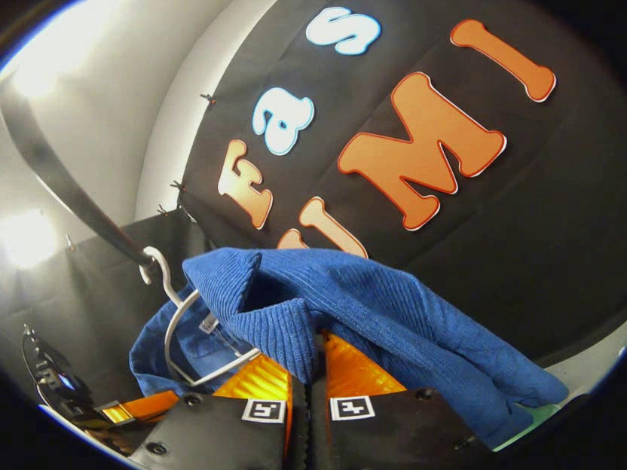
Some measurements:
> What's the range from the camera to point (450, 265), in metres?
about 0.598 m
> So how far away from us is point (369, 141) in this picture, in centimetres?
about 57.5 cm
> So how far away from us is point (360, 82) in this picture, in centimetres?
about 52.6 cm
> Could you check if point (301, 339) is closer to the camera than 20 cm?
yep
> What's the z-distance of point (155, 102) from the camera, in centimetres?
about 105.0 cm
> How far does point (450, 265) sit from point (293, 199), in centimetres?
about 52.5 cm
